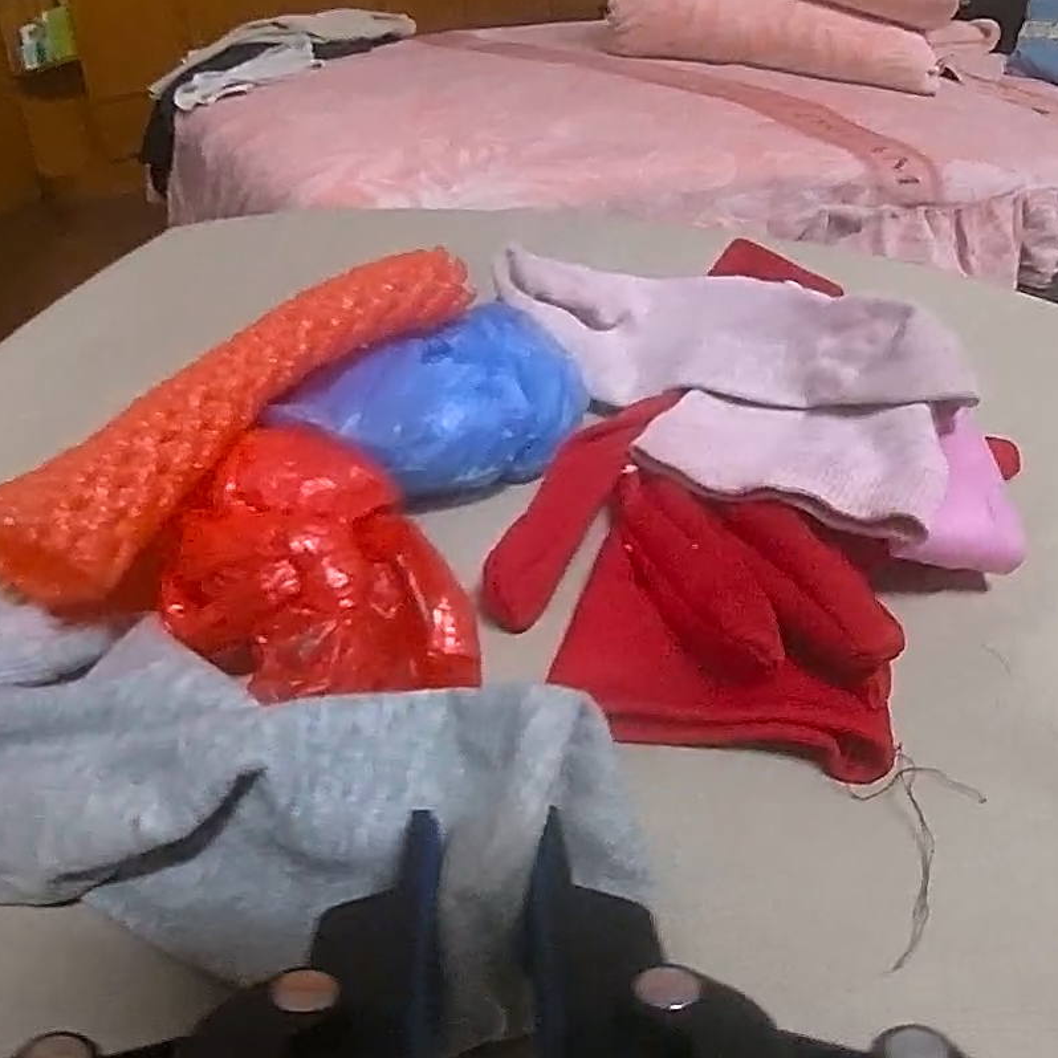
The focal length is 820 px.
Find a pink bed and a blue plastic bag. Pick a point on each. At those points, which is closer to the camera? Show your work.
Pink bed: pixel (679, 119), depth ≈ 79.5 cm
Blue plastic bag: pixel (452, 397), depth ≈ 20.5 cm
Compare the depths: 20.5 < 79.5
Closer: blue plastic bag
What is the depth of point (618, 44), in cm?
120.7
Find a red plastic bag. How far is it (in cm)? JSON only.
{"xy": [321, 584], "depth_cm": 16.1}
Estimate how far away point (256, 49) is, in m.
1.402
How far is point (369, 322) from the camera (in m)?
0.201
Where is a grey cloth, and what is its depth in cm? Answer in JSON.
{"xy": [240, 781], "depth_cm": 12.9}
